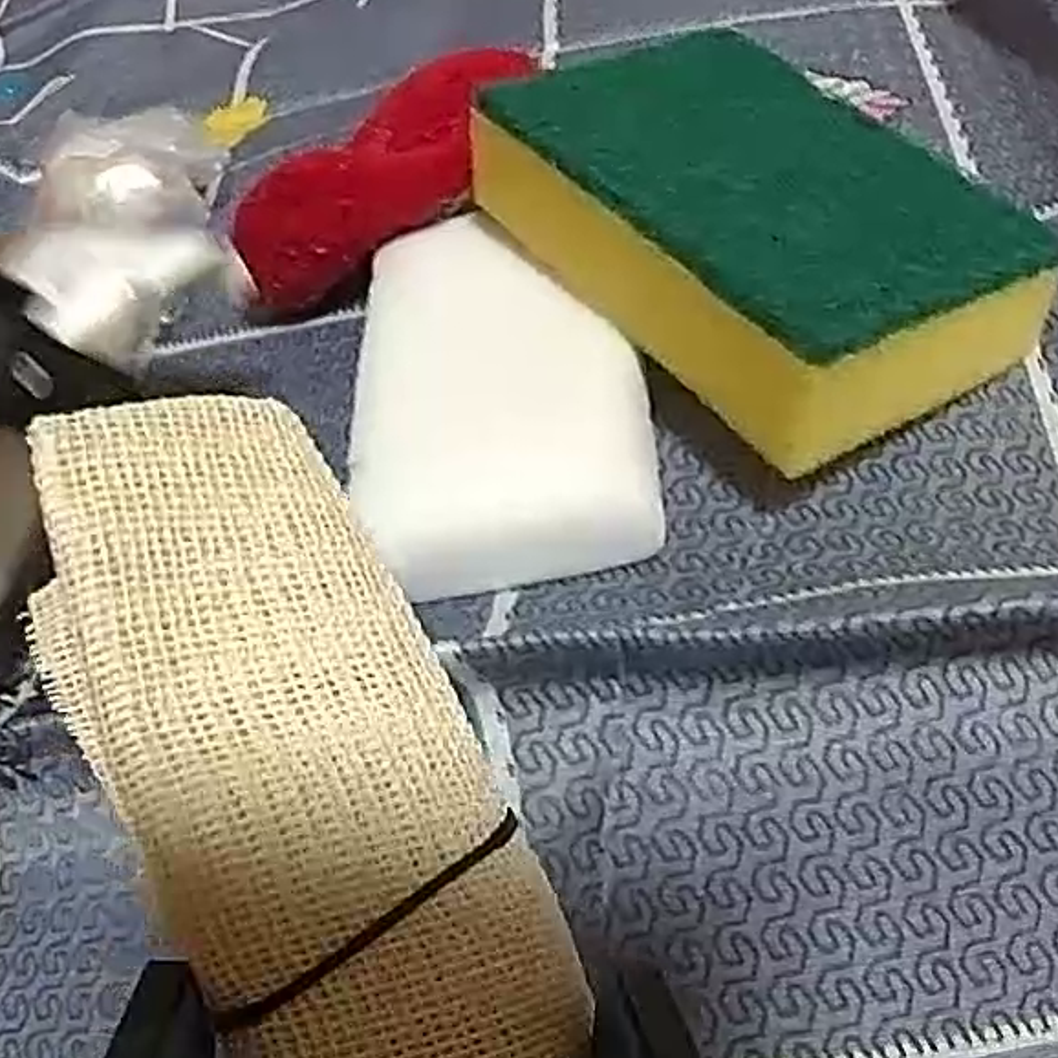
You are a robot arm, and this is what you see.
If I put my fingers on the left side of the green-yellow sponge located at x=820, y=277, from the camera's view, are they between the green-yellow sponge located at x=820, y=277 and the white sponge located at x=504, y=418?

yes

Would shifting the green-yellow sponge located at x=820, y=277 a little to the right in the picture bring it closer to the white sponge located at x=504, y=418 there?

no

